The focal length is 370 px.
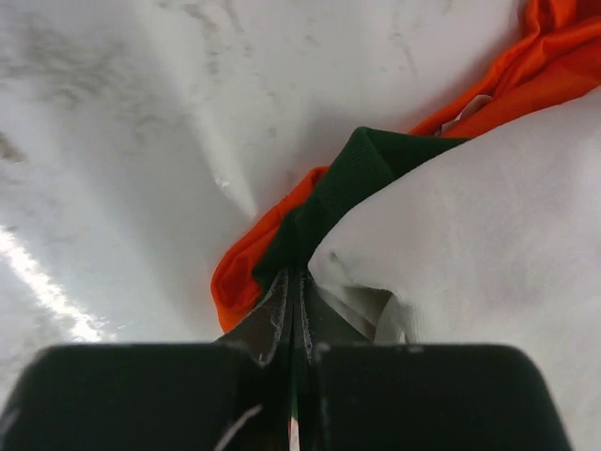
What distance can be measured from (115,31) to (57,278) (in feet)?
0.265

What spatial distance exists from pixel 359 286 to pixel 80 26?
116mm

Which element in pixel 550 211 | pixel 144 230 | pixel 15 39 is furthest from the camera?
pixel 550 211

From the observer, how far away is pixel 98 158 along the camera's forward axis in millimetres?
116

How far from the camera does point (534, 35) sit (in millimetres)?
167

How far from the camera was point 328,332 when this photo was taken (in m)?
0.084

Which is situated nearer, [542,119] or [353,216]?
[353,216]

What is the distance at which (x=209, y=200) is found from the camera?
134 mm

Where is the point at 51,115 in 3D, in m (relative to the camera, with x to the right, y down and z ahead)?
(-0.073, -0.033, 0.108)

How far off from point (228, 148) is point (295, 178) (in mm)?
29

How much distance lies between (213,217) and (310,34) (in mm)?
75

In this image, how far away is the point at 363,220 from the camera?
0.432 ft

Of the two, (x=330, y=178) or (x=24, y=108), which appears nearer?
(x=24, y=108)

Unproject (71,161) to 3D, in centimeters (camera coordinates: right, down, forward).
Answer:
(-7.1, -2.0, 11.3)

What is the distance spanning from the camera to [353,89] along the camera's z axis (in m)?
0.144

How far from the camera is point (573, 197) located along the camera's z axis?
15.1cm

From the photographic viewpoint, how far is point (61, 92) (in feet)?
0.351

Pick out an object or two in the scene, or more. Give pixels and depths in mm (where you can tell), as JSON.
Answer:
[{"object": "orange shirt", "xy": [244, 272], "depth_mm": 144}, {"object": "cream shirt", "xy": [488, 235]}]
